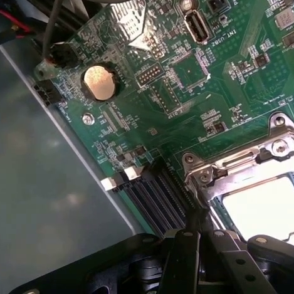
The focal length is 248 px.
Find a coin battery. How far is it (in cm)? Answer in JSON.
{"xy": [99, 81], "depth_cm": 14.1}
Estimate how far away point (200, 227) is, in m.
0.123
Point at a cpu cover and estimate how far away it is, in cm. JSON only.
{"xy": [252, 164], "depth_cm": 13.7}
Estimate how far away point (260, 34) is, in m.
0.116
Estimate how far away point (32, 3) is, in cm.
14.0
